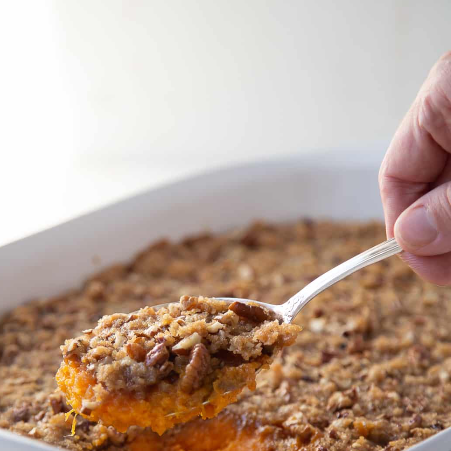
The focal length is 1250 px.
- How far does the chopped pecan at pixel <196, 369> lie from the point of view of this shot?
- 39.7 centimetres
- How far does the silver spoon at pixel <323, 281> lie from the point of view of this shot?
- 44.2 centimetres
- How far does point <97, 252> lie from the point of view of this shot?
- 56.1 centimetres
